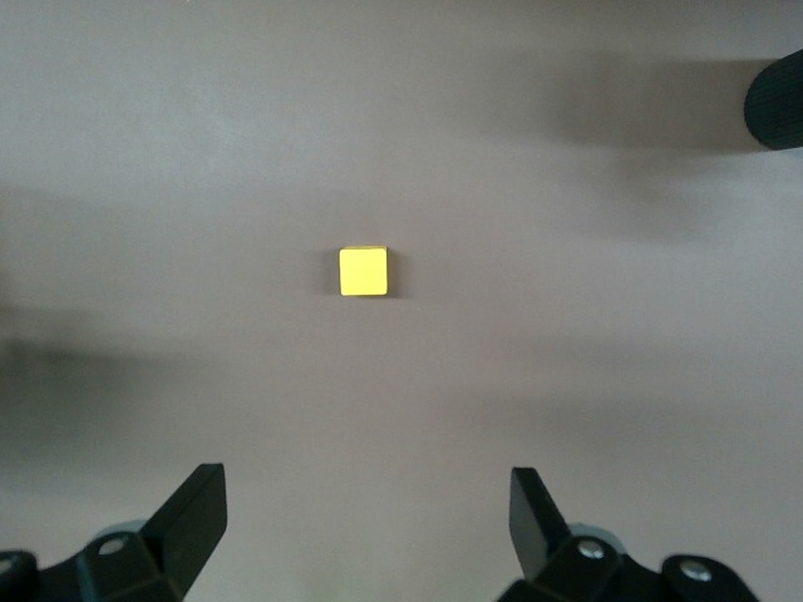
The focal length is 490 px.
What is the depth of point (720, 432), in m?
0.594
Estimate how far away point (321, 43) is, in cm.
52.6
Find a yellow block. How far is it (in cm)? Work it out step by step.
Position in the image: (364, 264)
Edge pixels: (363, 246), (363, 295)
Span in pixels = 295 − 246 = 49 px
Real span ≈ 5.2 cm
Depth = focal length × real span / span in pixels = 490 × 5.2 / 49 = 52.0 cm
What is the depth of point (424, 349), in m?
0.584
